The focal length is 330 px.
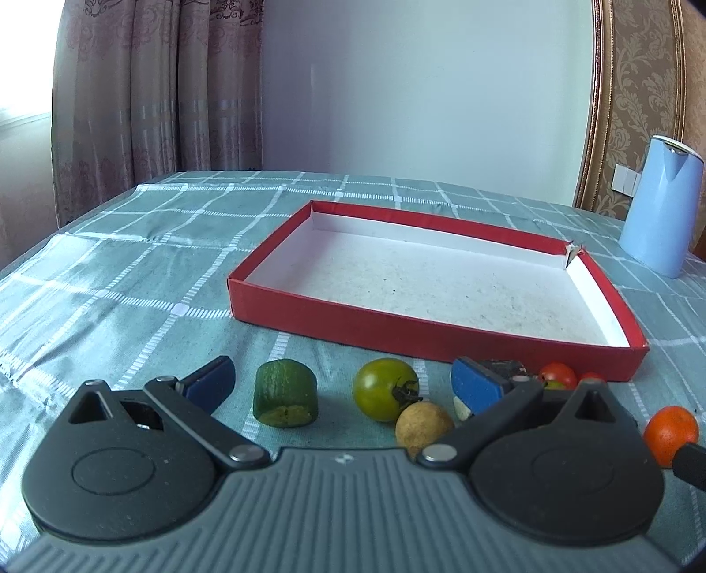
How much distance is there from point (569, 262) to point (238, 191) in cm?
48.8

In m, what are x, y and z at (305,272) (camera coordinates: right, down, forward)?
(-0.034, -0.007, 0.290)

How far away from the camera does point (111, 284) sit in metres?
0.254

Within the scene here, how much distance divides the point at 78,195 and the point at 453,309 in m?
0.873

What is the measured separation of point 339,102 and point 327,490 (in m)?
1.265

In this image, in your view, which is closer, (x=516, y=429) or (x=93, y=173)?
(x=516, y=429)

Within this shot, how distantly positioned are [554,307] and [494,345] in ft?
0.437

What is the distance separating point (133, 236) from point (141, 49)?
0.659 metres

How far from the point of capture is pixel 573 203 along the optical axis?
2.837ft

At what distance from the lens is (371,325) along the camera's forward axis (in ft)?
0.650

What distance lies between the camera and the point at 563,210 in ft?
1.950

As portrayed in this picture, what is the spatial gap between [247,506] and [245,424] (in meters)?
0.122

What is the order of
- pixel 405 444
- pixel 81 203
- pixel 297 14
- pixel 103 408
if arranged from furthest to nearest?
pixel 297 14
pixel 81 203
pixel 405 444
pixel 103 408

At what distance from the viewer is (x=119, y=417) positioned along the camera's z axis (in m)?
0.065

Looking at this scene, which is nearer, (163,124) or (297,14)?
(163,124)

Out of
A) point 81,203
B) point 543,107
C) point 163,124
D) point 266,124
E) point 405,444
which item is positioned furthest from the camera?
point 266,124

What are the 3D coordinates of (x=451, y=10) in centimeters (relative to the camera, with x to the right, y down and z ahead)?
(36.9, -92.8, 80.1)

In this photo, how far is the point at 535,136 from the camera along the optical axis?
2.985 feet

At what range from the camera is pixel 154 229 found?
1.200ft

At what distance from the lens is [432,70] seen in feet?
3.083

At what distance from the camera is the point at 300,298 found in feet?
0.656

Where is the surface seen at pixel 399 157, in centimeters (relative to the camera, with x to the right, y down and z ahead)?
(20.5, -44.8, 113.3)

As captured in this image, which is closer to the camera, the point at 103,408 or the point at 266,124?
the point at 103,408
